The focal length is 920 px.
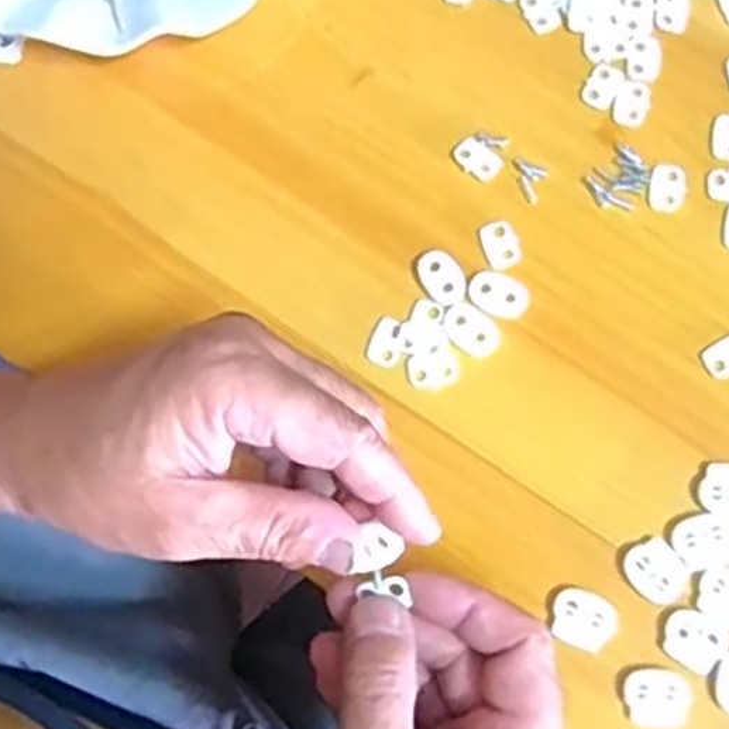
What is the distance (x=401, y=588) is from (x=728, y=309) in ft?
0.558

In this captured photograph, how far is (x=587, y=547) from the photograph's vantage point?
34.3 centimetres

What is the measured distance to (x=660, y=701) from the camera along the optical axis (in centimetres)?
32.7

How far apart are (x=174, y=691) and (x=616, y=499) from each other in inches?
8.14

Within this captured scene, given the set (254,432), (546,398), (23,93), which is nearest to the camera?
(254,432)

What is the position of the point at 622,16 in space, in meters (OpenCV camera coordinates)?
(0.109, -0.146, 0.383)

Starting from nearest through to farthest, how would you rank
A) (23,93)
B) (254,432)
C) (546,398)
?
(254,432) < (546,398) < (23,93)

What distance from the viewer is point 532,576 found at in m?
0.342

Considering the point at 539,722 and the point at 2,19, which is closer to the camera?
the point at 539,722

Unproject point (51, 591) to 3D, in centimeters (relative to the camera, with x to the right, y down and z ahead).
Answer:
(-15.1, 11.0, 45.1)

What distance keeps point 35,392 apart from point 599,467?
20.3cm

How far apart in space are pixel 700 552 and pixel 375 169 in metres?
0.196

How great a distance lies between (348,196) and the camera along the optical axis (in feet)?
1.240

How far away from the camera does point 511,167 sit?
0.374 meters

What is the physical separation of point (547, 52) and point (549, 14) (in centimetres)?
1.7

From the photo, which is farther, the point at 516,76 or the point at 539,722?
the point at 516,76

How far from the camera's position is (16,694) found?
0.401m

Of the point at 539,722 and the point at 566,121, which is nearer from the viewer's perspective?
the point at 539,722

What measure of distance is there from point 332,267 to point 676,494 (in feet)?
0.525

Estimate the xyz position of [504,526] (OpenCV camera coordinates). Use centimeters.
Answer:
(5.3, 6.2, 34.8)

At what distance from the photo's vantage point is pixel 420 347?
1.184 ft

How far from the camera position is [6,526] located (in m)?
0.464

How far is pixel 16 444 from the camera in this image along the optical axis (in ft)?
0.932
